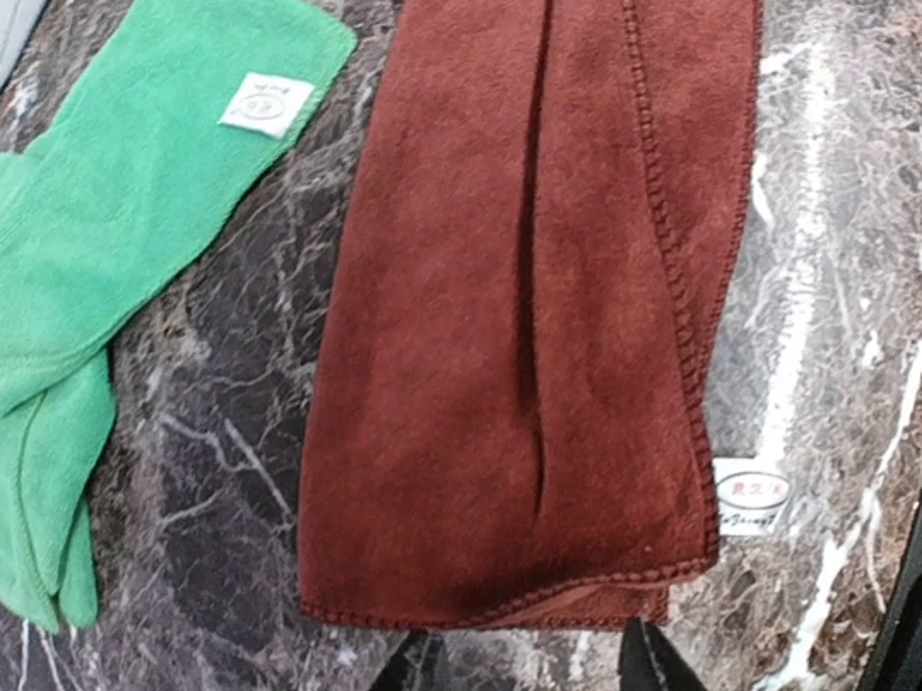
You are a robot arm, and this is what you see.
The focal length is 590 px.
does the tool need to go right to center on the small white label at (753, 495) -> Yes
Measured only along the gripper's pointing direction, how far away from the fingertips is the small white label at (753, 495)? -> 8.1cm from the fingertips.
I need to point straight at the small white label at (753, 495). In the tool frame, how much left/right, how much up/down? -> It's 7.4cm to the right and 3.2cm down.
